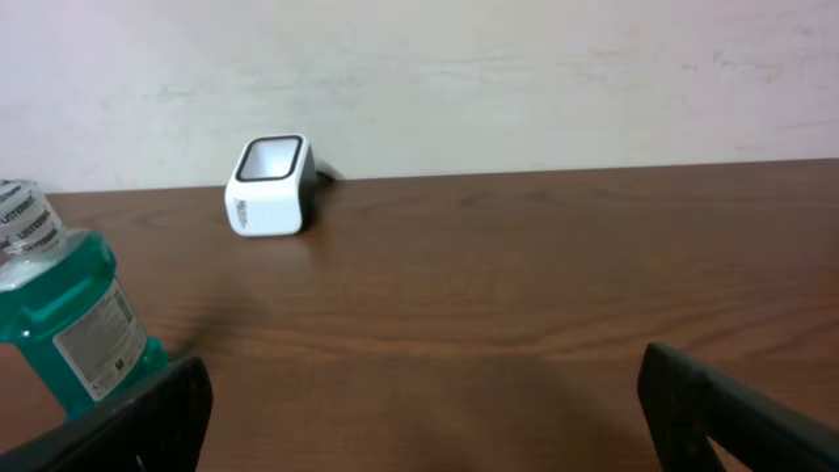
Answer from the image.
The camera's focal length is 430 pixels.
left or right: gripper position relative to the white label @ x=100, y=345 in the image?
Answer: right
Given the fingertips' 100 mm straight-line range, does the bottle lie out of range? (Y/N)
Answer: Y
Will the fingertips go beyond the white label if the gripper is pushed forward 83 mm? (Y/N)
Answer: N
